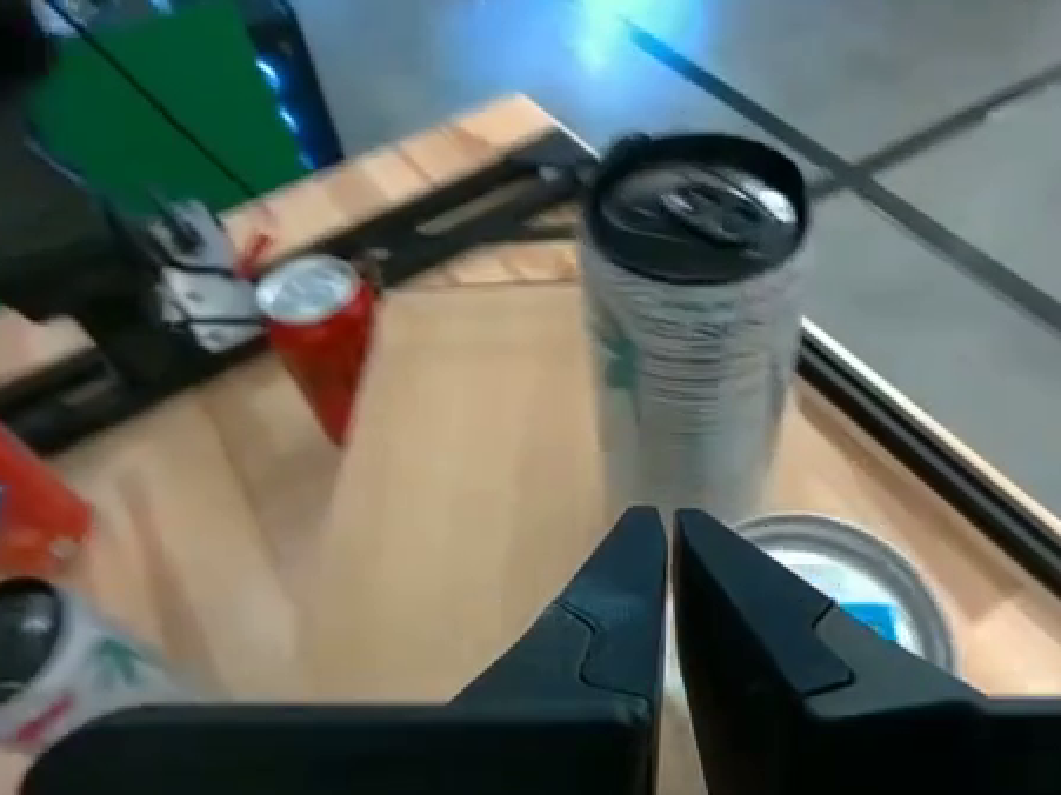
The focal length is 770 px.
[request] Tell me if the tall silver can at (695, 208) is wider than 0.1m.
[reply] nope
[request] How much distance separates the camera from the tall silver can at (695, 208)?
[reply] 0.174m
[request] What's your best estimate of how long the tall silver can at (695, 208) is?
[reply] 0.104m
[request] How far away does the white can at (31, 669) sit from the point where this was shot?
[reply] 0.272m
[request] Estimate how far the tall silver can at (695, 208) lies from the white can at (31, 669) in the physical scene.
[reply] 0.284m
